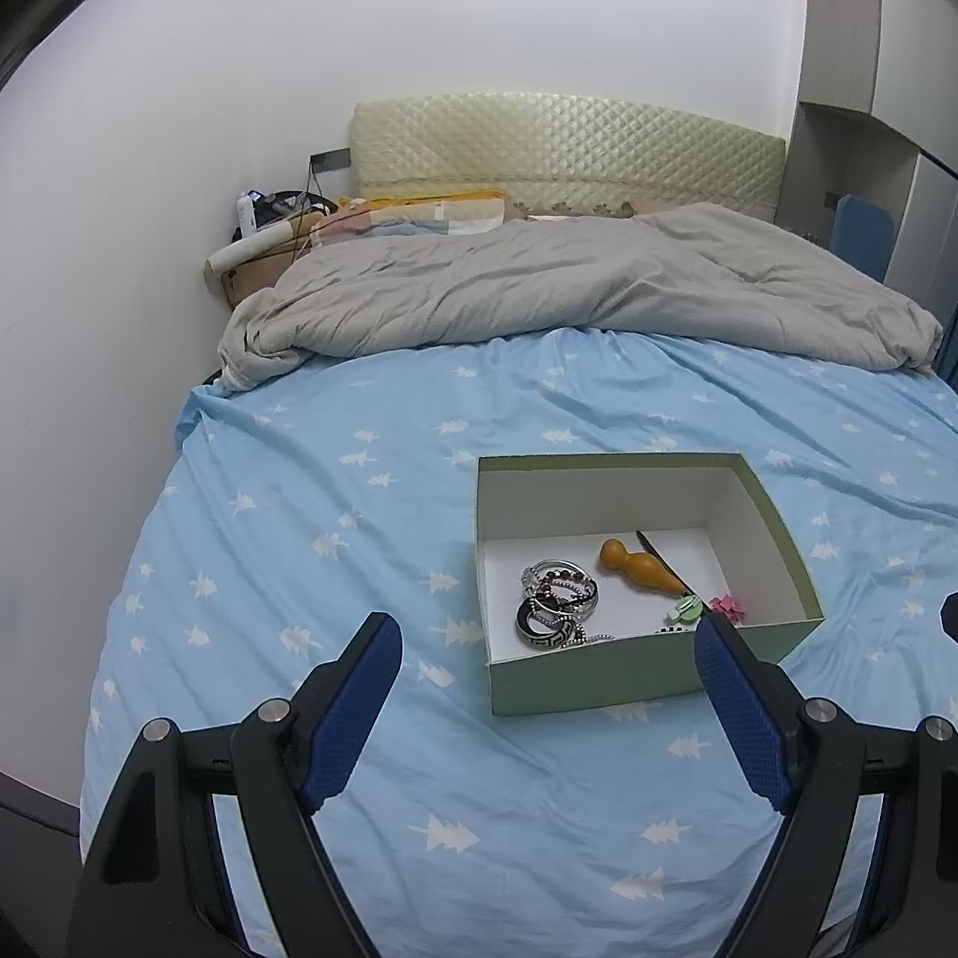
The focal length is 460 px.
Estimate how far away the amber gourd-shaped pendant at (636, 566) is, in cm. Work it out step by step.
Physical size ≈ 9.0 cm
Edge pixels: (600, 551), (687, 589)
Apparent size = √((687 - 600)² + (589 - 551)²) = 95 px
Depth = focal length × physical size / apparent size = 460 × 9.0 / 95 = 43.6 cm
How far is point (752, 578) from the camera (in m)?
0.380
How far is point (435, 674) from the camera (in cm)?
34.4
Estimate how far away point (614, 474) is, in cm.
39.6
